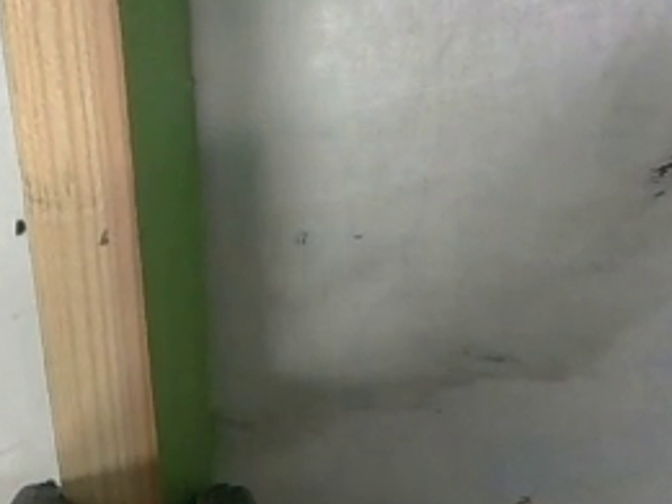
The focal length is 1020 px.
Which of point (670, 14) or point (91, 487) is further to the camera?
point (91, 487)

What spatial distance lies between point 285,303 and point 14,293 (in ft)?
0.163

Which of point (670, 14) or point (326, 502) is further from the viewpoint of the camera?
point (326, 502)

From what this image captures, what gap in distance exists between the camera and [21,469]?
0.565 feet

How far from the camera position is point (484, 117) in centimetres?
12.1

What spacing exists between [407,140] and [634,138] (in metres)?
0.025

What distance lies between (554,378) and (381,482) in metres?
0.030

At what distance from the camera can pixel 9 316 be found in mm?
162

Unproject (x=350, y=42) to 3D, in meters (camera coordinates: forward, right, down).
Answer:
(0.125, 0.001, -0.024)

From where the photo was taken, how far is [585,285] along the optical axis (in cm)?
12.1

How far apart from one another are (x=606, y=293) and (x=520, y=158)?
0.059 ft

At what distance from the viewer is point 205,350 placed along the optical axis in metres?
0.143

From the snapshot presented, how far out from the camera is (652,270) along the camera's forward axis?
0.118 metres

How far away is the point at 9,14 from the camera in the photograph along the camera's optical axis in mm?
116

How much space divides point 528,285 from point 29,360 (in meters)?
0.084

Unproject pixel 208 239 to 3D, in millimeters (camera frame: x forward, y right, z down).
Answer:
(141, -18, -2)

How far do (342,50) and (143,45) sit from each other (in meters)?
0.024

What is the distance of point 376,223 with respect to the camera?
130 millimetres

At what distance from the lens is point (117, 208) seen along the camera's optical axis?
0.119 m

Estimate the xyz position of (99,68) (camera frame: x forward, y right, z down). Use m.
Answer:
(0.115, -0.027, -0.021)
